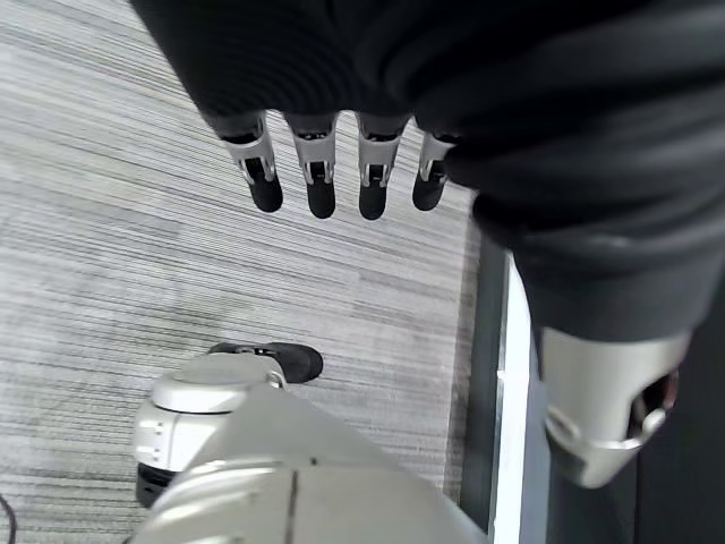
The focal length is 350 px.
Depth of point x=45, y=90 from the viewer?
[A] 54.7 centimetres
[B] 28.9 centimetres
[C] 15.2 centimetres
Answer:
A
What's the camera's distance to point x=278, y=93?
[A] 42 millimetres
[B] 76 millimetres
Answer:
B
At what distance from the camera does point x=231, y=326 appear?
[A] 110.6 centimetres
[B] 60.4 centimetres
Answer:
B
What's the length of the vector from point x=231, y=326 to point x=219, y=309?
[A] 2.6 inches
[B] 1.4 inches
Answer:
B
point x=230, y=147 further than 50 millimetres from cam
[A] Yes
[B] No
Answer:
A
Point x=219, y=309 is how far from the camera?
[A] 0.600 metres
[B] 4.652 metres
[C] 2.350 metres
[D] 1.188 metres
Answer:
A
